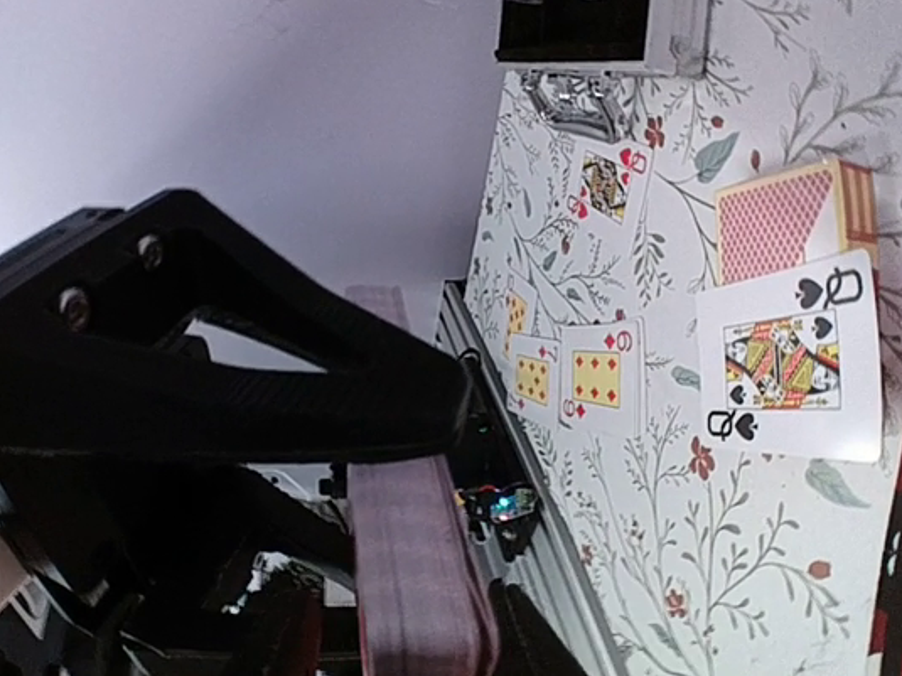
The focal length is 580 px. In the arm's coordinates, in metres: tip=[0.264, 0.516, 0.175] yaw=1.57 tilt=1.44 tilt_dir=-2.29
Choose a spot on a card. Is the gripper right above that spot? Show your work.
Card: pixel (789, 363)
Going straight down, the gripper lands at: (398, 611)
Gap right in the picture ~ -0.032 m (as if seen from straight overhead; perspective puts the point's pixel right of the landing spot)
Gap up in the picture ~ 0.050 m
Picture right, in the arm's axes = (cos(yaw), sin(yaw)) = (cos(1.57), sin(1.57)) = (0.001, 1.000)
Picture up, in the arm's axes = (-sin(yaw), cos(yaw)) = (-1.000, 0.001)
Move = gap right * picture right + gap up * picture up = -0.032 * (0.001, 1.000) + 0.050 * (-1.000, 0.001) = (-0.050, -0.032) m
Target = tip + move = (0.264, 0.516) + (-0.050, -0.032) = (0.214, 0.484) m
Distance to move = sqrt((-0.050)**2 + (-0.032)**2) = 0.059 m
Lined up (within 0.02 m)? 0.059 >= 0.02, so no
